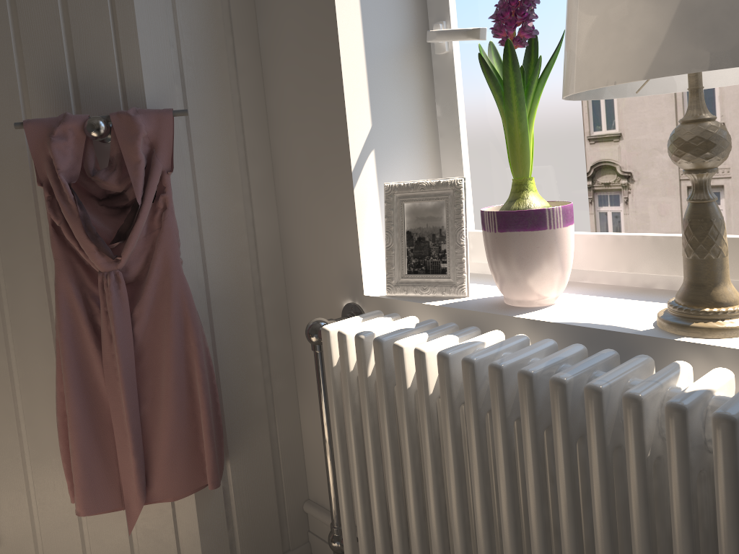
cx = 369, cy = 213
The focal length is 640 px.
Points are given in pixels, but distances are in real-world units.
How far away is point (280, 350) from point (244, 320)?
0.42 feet

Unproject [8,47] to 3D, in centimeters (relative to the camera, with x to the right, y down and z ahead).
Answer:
(-75, -34, 131)

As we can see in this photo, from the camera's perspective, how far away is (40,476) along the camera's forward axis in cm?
139

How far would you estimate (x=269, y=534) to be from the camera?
58.6 inches

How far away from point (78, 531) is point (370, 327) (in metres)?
0.85

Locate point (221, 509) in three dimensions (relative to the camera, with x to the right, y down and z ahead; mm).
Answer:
(-326, 657, 1409)

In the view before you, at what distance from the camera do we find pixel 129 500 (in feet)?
4.30

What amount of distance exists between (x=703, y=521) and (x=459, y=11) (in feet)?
3.34

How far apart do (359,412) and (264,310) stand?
0.45 meters

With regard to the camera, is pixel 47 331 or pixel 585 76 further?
pixel 47 331

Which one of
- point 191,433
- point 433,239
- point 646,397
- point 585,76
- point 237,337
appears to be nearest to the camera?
point 646,397

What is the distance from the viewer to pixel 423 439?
0.97 meters

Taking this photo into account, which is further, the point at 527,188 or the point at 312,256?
the point at 312,256

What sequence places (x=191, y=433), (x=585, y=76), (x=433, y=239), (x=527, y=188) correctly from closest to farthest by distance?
(x=585, y=76) → (x=527, y=188) → (x=433, y=239) → (x=191, y=433)

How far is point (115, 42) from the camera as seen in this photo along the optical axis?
1.30 meters

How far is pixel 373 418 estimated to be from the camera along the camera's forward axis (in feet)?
3.52

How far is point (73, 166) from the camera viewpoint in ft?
4.16

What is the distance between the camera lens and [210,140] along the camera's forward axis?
1395 millimetres

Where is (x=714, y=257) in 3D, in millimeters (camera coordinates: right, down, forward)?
(457, 59, 842)

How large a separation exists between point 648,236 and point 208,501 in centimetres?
106

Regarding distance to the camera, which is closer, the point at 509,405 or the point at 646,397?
the point at 646,397

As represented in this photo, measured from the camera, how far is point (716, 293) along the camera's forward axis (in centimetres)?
84

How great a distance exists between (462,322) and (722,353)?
0.42 m
